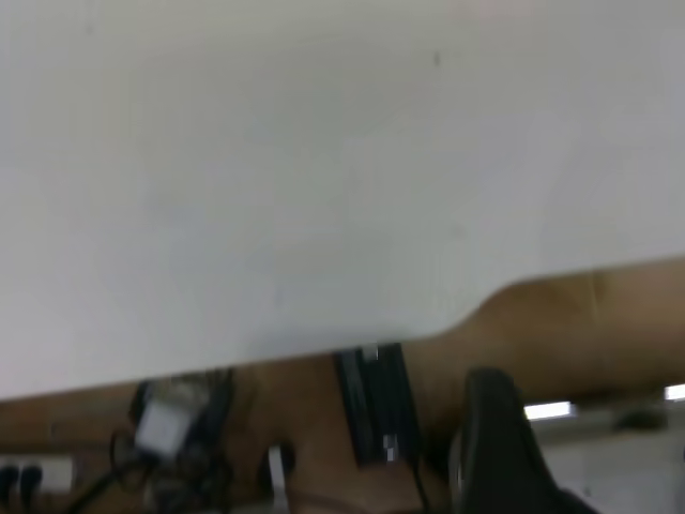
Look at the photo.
<question>Give the depth of point (75,239) relative to the camera.</question>
<answer>40.1 centimetres</answer>
<question>Give the depth of point (259,49) relative to the camera.</question>
<answer>40.3 centimetres</answer>
<question>Give the depth of point (636,324) relative to the camera.</question>
<answer>109.1 centimetres</answer>
<question>Give the depth of point (511,105) relative to the camera.</question>
<answer>39.9 centimetres</answer>
<question>Give the depth of point (169,318) relative to the camera.</question>
<answer>39.8 centimetres</answer>
